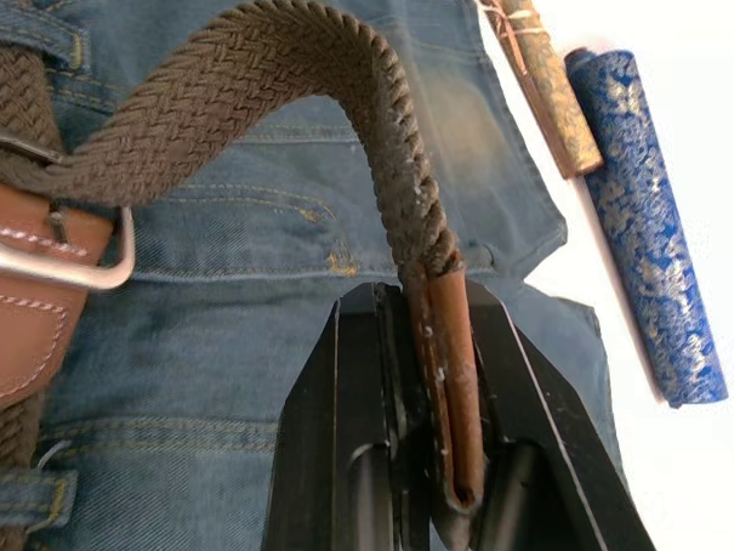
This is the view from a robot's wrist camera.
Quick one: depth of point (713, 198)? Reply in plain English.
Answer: The depth is 20.1 inches.
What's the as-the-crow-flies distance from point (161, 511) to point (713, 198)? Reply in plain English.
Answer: ~23.1 inches
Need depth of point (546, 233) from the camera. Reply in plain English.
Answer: 16.8 inches, roughly.
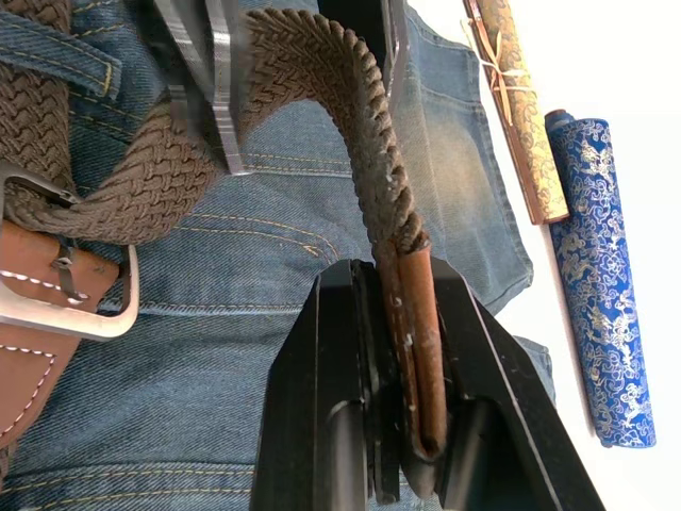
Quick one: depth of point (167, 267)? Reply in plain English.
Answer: The depth is 6.2 inches.
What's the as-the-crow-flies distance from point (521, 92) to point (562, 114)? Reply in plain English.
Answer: ~3.4 inches
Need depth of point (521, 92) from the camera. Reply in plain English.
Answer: 20.2 inches, roughly.
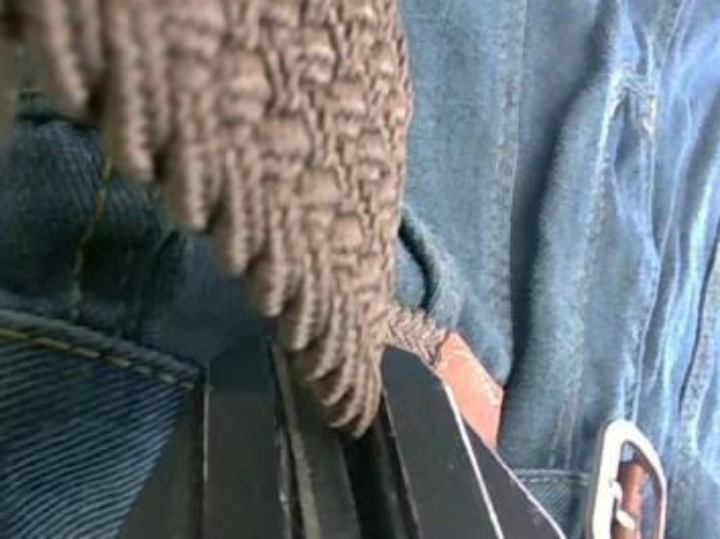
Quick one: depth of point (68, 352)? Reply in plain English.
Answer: The depth is 3.6 inches.
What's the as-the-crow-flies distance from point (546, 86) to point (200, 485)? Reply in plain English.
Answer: ~6.8 inches
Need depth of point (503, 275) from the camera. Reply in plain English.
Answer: 7.7 inches, roughly.
